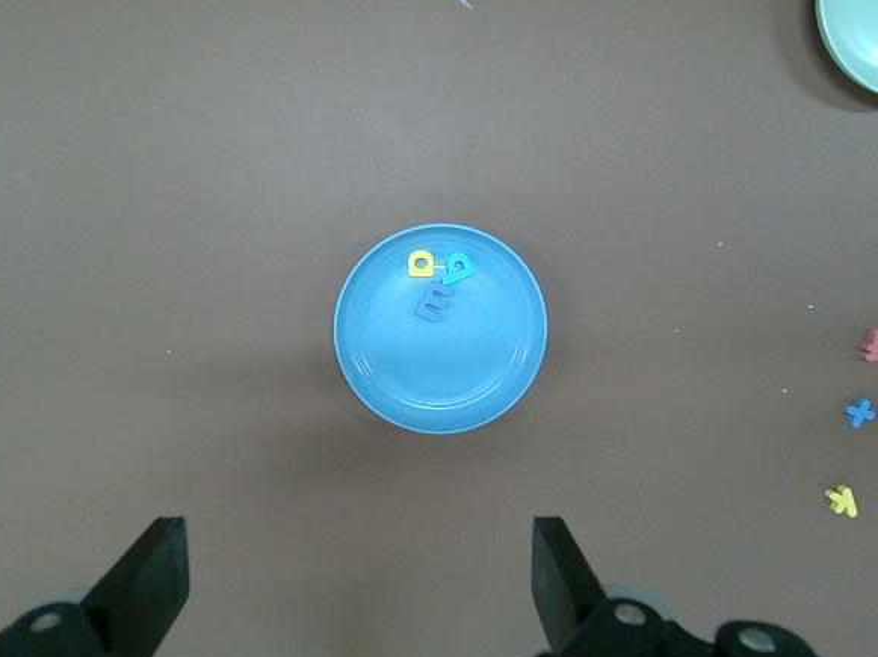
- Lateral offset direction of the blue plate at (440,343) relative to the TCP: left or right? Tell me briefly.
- Right, that's it.
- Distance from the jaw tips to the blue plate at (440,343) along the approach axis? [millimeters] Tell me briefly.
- Approximately 399 mm.
